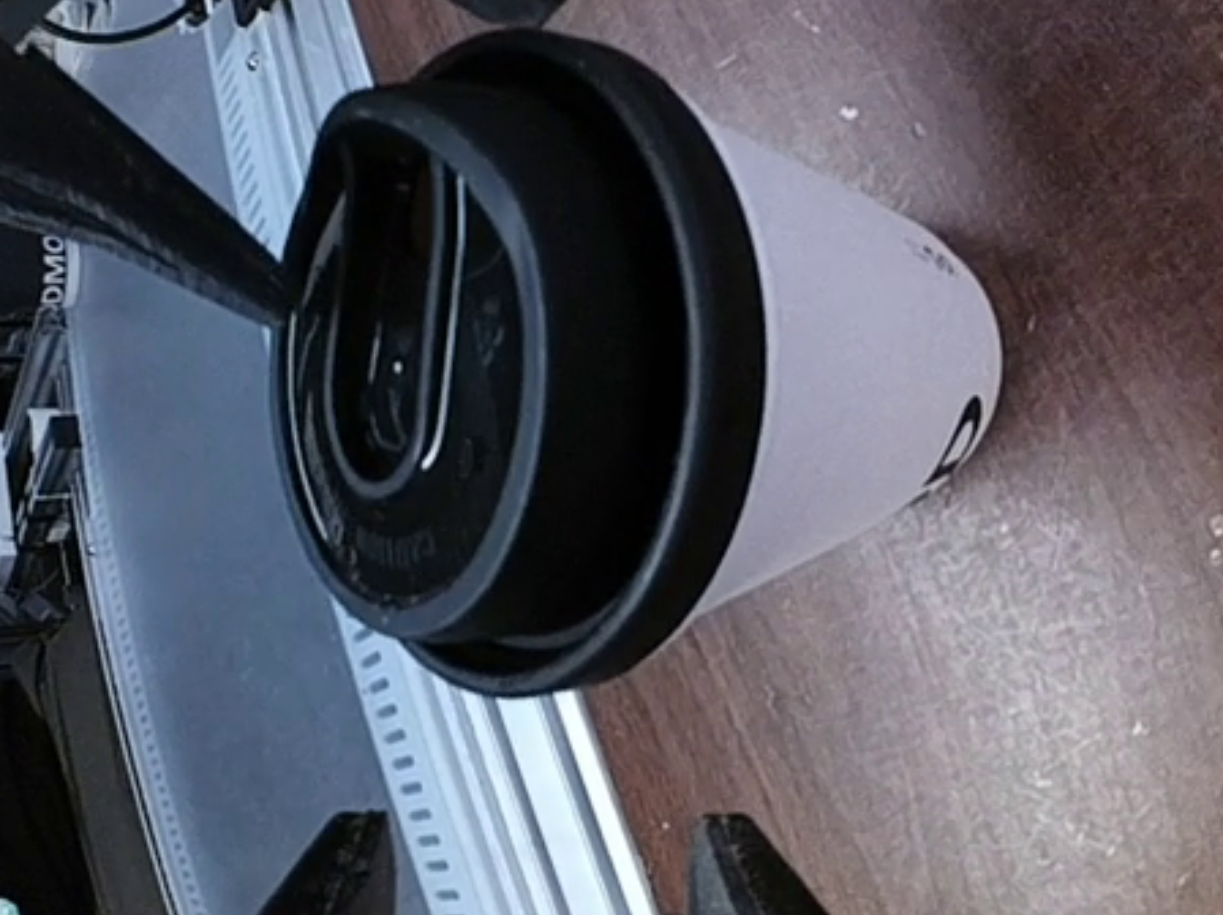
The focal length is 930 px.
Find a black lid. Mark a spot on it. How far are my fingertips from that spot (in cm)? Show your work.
Where the fingertips would meet: pixel (538, 863), depth ≈ 9.2 cm
Black lid: pixel (518, 445), depth ≈ 9.2 cm
Forward = object depth - fingertip depth = 9.2 - 9.2 = 0.0 cm
Right of the fingertips ≈ -0.2 cm
Down from the fingertips ≈ -4.7 cm
Total distance = sqrt(forward^2 + right^2 + down^2) = sqrt(0.0^2 + (-0.2)^2 + (-4.7)^2) = 4.7 cm
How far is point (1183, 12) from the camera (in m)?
0.139
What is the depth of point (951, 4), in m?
0.178
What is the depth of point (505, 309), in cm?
9.7
